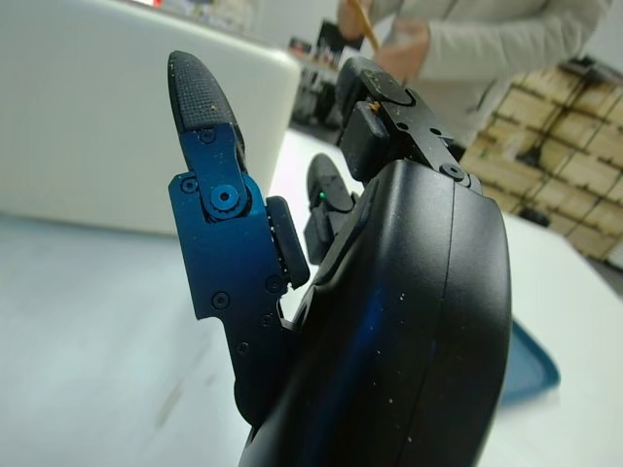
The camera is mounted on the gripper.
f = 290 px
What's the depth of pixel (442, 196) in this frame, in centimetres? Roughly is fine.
about 7 centimetres

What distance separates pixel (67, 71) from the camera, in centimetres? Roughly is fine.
about 17 centimetres

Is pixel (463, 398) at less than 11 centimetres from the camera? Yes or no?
yes

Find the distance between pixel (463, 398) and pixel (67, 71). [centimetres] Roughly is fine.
about 24 centimetres

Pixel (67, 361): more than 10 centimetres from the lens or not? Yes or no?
yes

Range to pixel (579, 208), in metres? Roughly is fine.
about 2.37 metres

